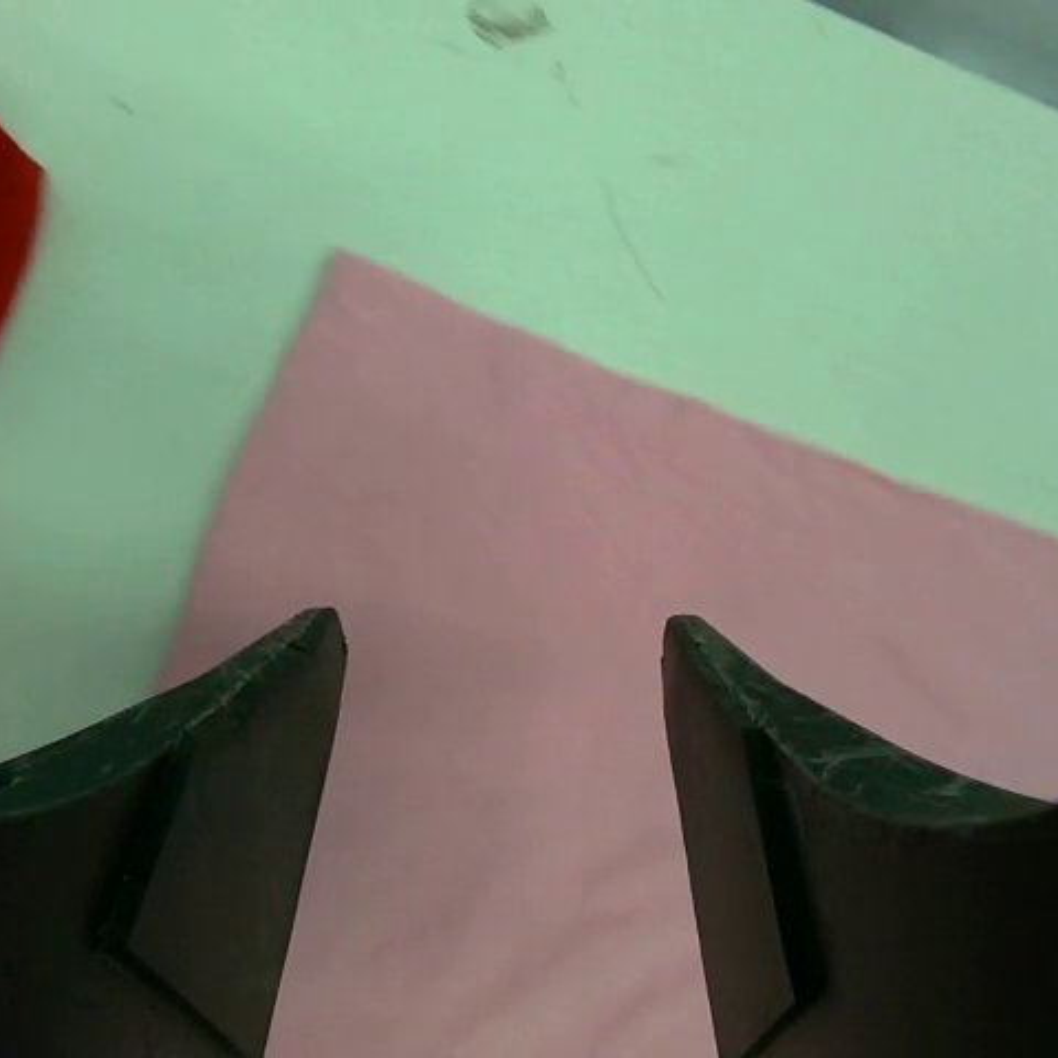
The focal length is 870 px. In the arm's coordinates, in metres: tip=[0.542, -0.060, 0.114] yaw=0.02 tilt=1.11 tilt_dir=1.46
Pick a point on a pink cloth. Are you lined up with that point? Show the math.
Pink cloth: at (505, 508)
Where the gripper would land, going straight down: (424, 664)
Gap right in the image ≈ 0.022 m
Gap up in the image ≈ 0.046 m
Image right, in the arm's axes = (cos(yaw), sin(yaw)) = (cos(0.02), sin(0.02)) = (1.000, 0.020)
Image up, in the arm's axes = (-sin(yaw), cos(yaw)) = (-0.020, 1.000)
Move = gap right × image right + gap up × image up = 0.022 × (1.000, 0.020) + 0.046 × (-0.020, 1.000) = (0.021, 0.046) m
New position = tip + move = (0.542, -0.060) + (0.021, 0.046) = (0.563, -0.014) m
Distance to move = √(0.021² + 0.046²) = 0.051 m
Lined up (within 0.02 m)? 0.051 ≥ 0.02, so no
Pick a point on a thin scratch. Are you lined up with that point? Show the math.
Thin scratch: at (613, 208)
Where the gripper would land, going straight down: (424, 664)
Gap right in the image ≈ 0.055 m
Gap up in the image ≈ 0.144 m
Image right, in the arm's axes = (cos(yaw), sin(yaw)) = (cos(0.02), sin(0.02)) = (1.000, 0.020)
Image up, in the arm's axes = (-sin(yaw), cos(yaw)) = (-0.020, 1.000)
Move = gap right × image right + gap up × image up = 0.055 × (1.000, 0.020) + 0.144 × (-0.020, 1.000) = (0.052, 0.145) m
New position = tip + move = (0.542, -0.060) + (0.052, 0.145) = (0.594, 0.085) m
Distance to move = √(0.052² + 0.145²) = 0.154 m
Lined up (within 0.02 m)? 0.154 ≥ 0.02, so no
